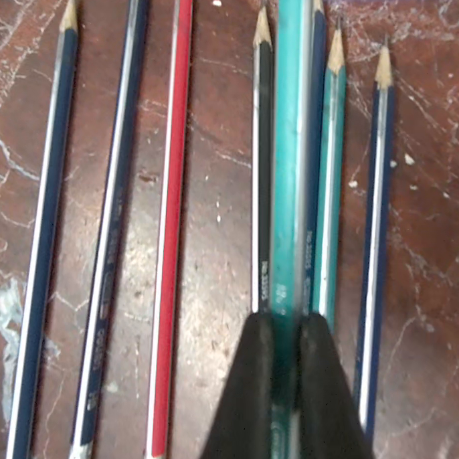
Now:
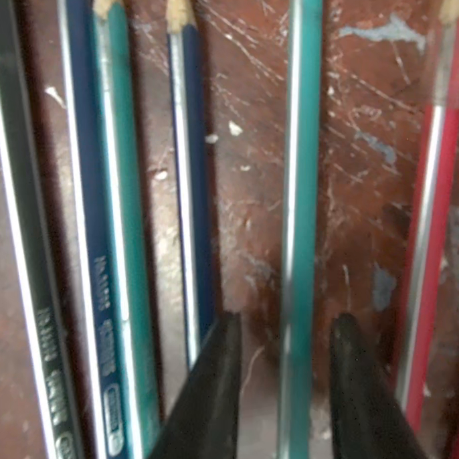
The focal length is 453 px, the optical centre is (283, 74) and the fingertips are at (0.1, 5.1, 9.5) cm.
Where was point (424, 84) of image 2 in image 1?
out of view
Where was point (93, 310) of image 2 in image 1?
[301, 267]
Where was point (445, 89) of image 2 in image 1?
out of view
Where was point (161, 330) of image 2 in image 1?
[340, 295]
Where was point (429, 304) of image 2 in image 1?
out of view
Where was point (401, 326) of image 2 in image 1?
out of view
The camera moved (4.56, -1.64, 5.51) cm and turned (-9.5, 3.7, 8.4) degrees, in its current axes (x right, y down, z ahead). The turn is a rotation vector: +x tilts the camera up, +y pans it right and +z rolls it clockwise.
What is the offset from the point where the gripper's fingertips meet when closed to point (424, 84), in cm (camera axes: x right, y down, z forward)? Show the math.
Same point in image 1: out of view, so can't triangulate
Estimated depth: about 9.3 cm
Right of the camera = (x - centre x) * depth / focal length = (424 - 283) * 9.3 / 453 = 2.9 cm
Down from the camera = (y - centre y) * depth / focal length = (84 - 74) * 9.3 / 453 = 0.2 cm
From the fingertips = (right, down, depth) - fingertips = (2.9, 0.2, 9.3) - (0.1, 5.1, 9.5) = (2.8, -4.9, -0.2) cm
If I closed now, would that point be between the fingertips? no
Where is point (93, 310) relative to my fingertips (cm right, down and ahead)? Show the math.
Same point in image 1: (301, 267)
Lens distortion: small
Without the rotation = (301, 267) rotated by (9.5, -3.7, -8.4) degrees = (293, 181)
Disparity in x = 293 - 93 = 200 px
Pixels from centre = 293 - 283 = 10 px
Depth = (focal length * move right - pixels from centre * move ahead) / disparity = (453 * 4.56 - 10 * 5.51) / 200 = (2065.68 - 55.1) / 200 = 2010.58 / 200 = 10.1 cm
Right of the camera: about -4.2 cm
Down from the camera: about 4.9 cm
From the fingertips = (right, down, depth) - fingertips = (-4.2, 4.9, 10.1) - (0.1, 5.1, 9.5) = (-4.3, -0.2, 0.6) cm
If I closed now, would that point be between the fingertips? maybe
